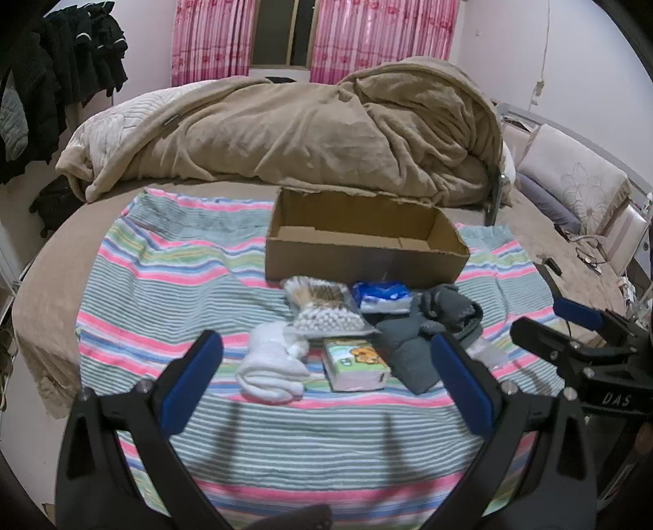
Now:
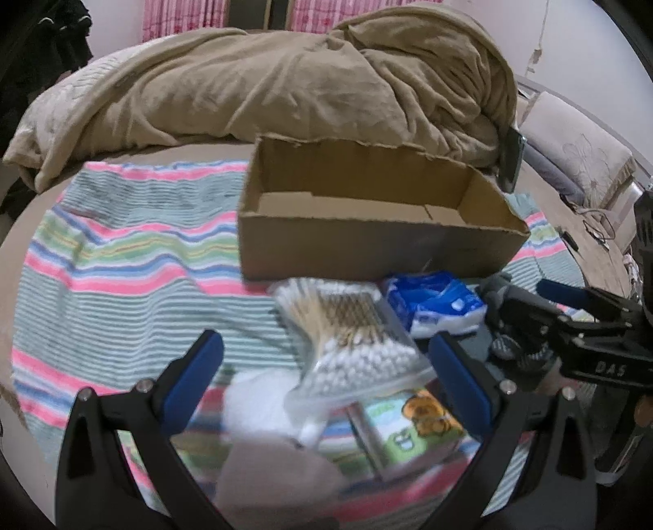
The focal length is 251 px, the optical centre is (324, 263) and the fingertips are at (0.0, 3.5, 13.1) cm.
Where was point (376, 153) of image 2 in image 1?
[360, 200]
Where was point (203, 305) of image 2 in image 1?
[241, 289]
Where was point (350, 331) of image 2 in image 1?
[322, 301]
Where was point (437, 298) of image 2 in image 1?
[383, 292]
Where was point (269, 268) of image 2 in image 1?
[282, 272]
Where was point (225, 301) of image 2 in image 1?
[255, 289]
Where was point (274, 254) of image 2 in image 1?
[286, 263]
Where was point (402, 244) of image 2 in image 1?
[364, 260]
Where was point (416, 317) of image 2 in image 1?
[363, 299]
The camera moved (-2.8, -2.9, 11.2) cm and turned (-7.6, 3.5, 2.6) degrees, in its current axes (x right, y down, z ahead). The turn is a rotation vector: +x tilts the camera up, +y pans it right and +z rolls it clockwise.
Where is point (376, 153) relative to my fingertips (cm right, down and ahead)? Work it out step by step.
Same point in image 1: (360, 200)
Lens distortion: too large to triangulate
Estimated depth: about 24.4 cm
Right of the camera: about 5.5 cm
Down from the camera: about -11.7 cm
From the fingertips = (right, down, depth) - fingertips = (5.5, -11.7, 24.4) - (0.0, 3.5, 13.1) = (5.5, -15.2, 11.3) cm
Between the fingers? no
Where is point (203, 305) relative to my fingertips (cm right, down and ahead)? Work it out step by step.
Same point in image 1: (241, 289)
Lens distortion: small
With the camera's turn undone = (241, 289) rotated by (7.6, -3.5, -2.6) degrees = (225, 260)
Disparity in y = 260 - 305 = -45 px
Pixels from centre = 260 - 263 = -3 px
Depth = (focal length * move down - pixels from centre * move ahead) / disparity = (251 * (-2.9) - (-3) * 11.2) / (-45) = (-727.9 - (-33.6)) / (-45) = -694.3 / (-45) = 15.4 cm
Right of the camera: about -8.3 cm
Down from the camera: about 2.8 cm
From the fingertips = (right, down, depth) - fingertips = (-8.3, 2.8, 15.4) - (0.0, 3.5, 13.1) = (-8.3, -0.7, 2.3) cm
Between the fingers? no
